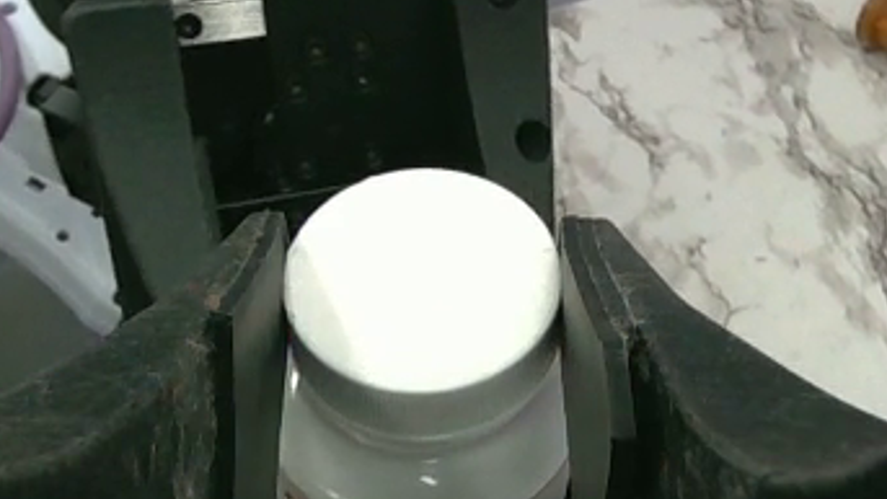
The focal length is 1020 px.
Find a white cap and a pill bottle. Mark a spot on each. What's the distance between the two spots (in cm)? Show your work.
White cap: pixel (425, 272), depth ~ 13.8 cm
Pill bottle: pixel (425, 399), depth ~ 12.7 cm
Offset across the image ~ 1.4 cm
Depth offset = 13.8 - 12.7 = 1.1 cm
Distance = sqrt(offset across the image**2 + depth offset**2) = sqrt(1.4**2 + 1.1**2) = 1.8 cm
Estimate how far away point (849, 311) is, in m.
0.544
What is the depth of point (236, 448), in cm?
9.4
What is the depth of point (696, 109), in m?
0.672
